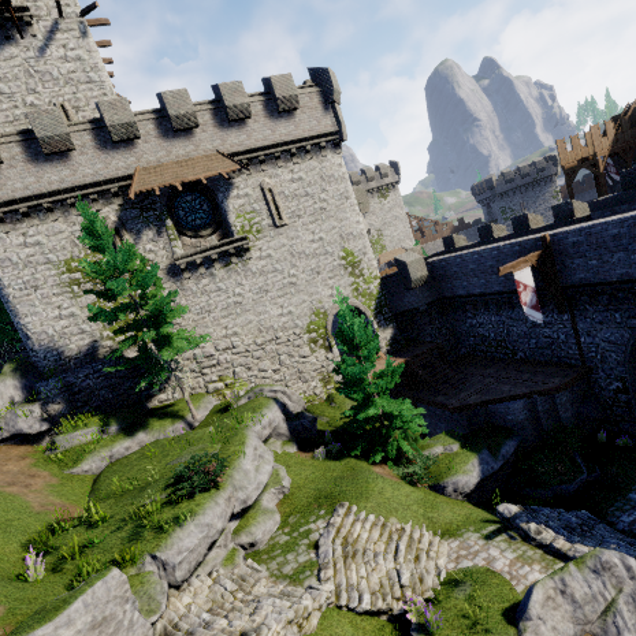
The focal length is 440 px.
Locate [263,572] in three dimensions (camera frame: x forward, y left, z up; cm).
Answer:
(1327, 168, -795)

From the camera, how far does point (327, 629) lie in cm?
1084

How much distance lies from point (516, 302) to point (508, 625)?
1755 cm

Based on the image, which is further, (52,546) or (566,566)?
(52,546)

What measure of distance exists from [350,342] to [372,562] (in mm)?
9377

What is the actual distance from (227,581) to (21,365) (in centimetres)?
1620

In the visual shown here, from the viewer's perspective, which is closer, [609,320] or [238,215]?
[609,320]

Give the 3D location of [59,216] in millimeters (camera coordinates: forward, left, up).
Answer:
(22444, 12337, 4780)

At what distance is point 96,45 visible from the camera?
28632mm

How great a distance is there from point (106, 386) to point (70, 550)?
10.5 m

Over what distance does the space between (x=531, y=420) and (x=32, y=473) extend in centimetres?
2235

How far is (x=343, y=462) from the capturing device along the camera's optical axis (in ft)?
61.4

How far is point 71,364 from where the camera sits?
22.4 metres

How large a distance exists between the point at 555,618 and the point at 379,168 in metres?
62.5

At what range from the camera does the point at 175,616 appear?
10.5 meters

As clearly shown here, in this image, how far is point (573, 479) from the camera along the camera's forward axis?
57.7 feet

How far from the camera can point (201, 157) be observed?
80.4 feet

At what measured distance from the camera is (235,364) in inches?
972

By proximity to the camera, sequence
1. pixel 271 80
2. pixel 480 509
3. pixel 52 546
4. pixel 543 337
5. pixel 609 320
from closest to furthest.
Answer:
pixel 52 546, pixel 480 509, pixel 609 320, pixel 543 337, pixel 271 80

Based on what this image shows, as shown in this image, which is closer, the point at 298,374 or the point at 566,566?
the point at 566,566

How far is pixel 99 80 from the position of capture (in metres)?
28.3

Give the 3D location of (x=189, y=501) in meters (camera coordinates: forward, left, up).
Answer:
(13.91, 4.06, -5.87)

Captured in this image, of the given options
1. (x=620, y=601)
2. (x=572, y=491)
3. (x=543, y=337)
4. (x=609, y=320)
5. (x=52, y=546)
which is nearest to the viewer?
(x=620, y=601)
